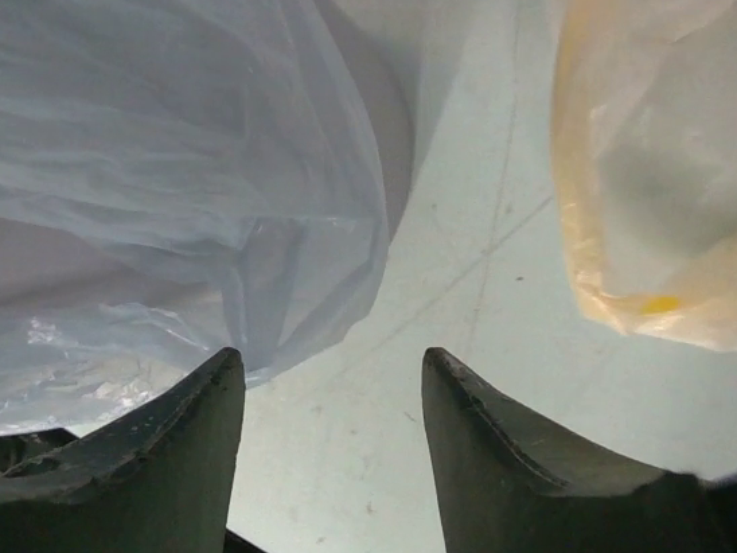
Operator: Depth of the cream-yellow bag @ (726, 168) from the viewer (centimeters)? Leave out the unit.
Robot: 25
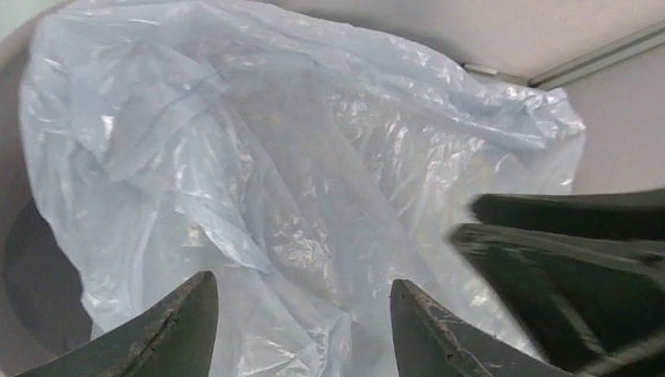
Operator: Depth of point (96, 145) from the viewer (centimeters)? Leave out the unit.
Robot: 17
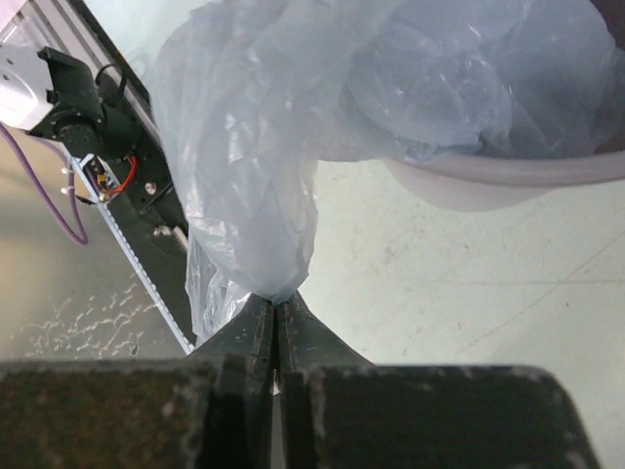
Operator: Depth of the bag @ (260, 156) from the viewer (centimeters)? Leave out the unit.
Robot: 12
